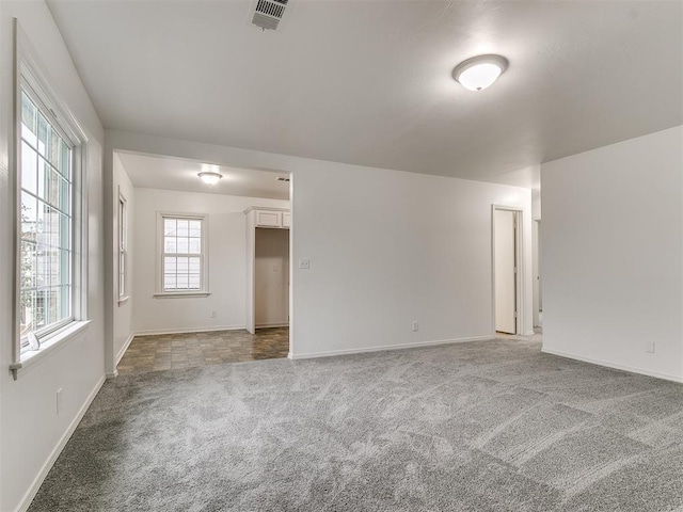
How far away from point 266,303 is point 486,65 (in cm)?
587

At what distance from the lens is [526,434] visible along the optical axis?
2.44 meters

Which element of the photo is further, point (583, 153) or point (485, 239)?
point (485, 239)

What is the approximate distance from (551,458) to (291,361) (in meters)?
2.89

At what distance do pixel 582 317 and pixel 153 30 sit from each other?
5.00m

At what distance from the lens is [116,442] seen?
7.67 ft

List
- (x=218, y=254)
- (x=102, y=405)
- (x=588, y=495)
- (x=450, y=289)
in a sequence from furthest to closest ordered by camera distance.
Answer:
1. (x=218, y=254)
2. (x=450, y=289)
3. (x=102, y=405)
4. (x=588, y=495)

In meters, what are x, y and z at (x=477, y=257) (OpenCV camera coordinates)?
(2.12, 0.02, 5.75)

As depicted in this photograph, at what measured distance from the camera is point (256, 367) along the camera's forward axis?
4.13 m

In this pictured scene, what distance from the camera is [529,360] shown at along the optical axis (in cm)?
442

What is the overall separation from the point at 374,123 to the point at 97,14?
2223mm

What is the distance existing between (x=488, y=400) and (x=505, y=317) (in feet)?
12.1

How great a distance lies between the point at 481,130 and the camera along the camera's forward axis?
3.68 meters

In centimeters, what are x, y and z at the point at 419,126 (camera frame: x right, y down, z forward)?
(76, -126, 359)

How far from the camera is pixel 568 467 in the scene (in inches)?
80.0

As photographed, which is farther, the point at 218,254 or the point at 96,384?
the point at 218,254

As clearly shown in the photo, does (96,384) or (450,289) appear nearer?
(96,384)

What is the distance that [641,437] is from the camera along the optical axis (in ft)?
7.85

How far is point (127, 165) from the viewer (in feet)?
16.2

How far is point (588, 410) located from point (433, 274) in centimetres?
277

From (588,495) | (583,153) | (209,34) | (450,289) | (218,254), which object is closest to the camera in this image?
(588,495)

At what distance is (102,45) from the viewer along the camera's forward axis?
7.61 ft

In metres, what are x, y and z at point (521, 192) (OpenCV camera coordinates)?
(3.04, -1.07, 6.23)
